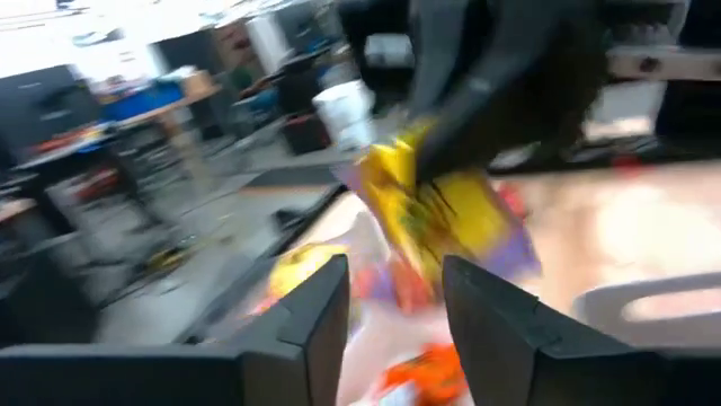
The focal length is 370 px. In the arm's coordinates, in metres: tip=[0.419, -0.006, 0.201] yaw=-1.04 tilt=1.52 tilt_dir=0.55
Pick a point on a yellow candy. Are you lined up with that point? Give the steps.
Yellow candy: at (434, 209)
Going straight down, the gripper lands: below the image
Error right in the image ~ 0.017 m
Error up in the image ~ 0.029 m
Image right, in the arm's axes = (cos(yaw), sin(yaw)) = (cos(-1.04), sin(-1.04)) = (0.506, -0.862)
Image up, in the arm's axes = (-sin(yaw), cos(yaw)) = (0.862, 0.506)
Move = error right * image right + error up * image up = 0.017 * (0.506, -0.862) + 0.029 * (0.862, 0.506) = (0.034, 0.000) m
New position = tip + move = (0.419, -0.006) + (0.034, 0.000) = (0.453, -0.006) m
Length of the move = sqrt(0.034**2 + 0.000**2) = 0.034 m
Lined up (within 0.02 m)? 0.034 >= 0.02, so no
